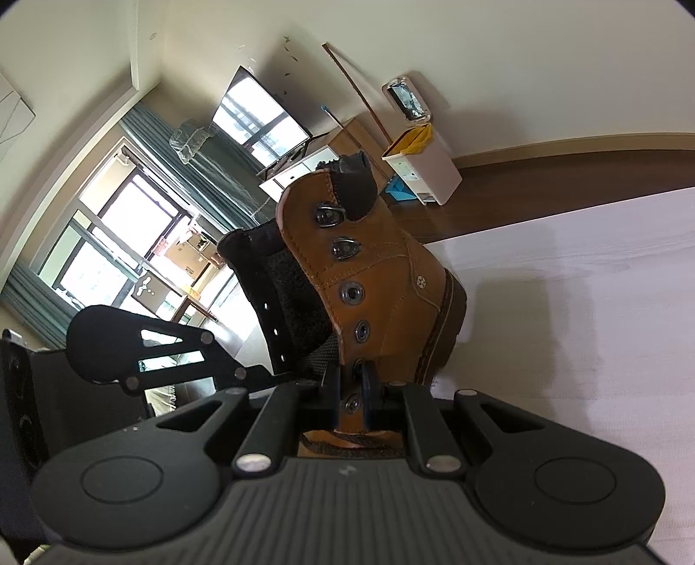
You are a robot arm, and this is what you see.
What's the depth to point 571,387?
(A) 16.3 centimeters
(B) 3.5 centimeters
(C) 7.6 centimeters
A
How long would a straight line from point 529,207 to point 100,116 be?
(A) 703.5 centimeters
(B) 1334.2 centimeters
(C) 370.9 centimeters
C
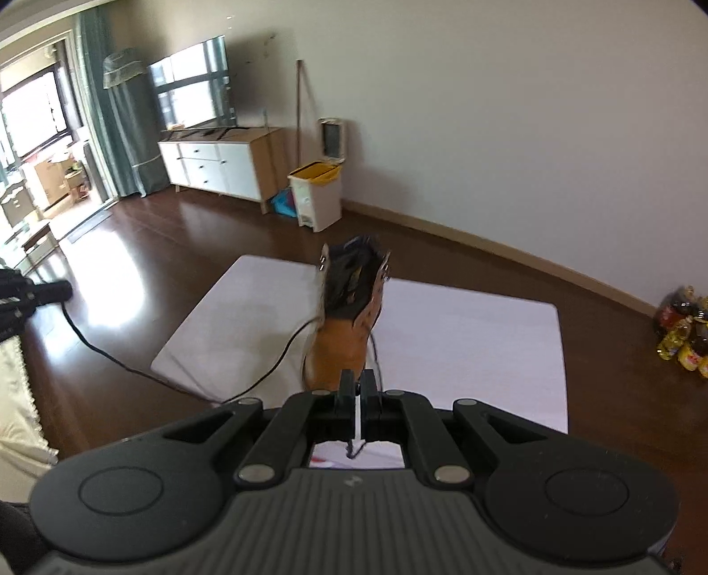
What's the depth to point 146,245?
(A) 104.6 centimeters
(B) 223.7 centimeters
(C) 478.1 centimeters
B
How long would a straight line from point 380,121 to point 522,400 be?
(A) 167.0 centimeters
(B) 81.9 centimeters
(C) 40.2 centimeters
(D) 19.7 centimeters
A
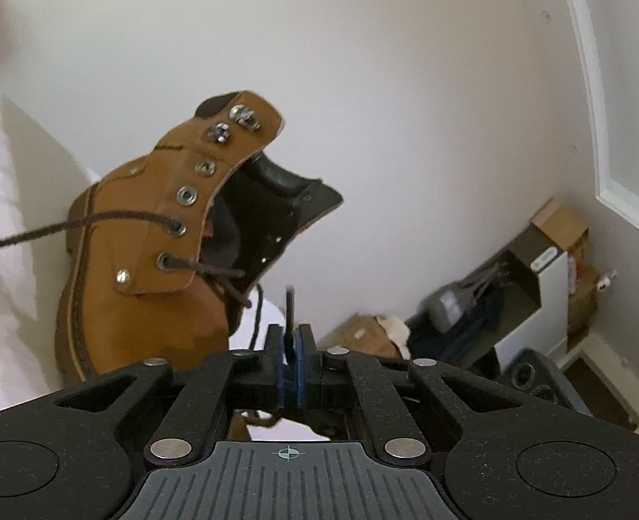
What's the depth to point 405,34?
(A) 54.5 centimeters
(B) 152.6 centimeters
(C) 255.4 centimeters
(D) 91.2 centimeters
B
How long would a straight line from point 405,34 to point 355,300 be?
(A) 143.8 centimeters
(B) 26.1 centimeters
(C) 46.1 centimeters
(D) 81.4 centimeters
A
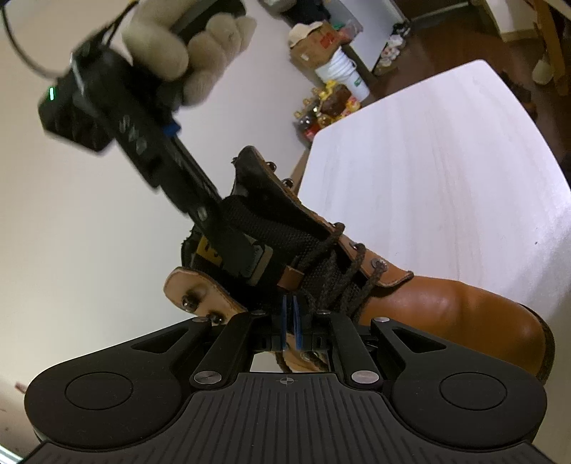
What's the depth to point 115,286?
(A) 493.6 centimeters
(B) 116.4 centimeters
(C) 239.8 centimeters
B
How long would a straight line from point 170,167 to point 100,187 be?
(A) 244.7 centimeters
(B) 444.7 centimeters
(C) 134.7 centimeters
C
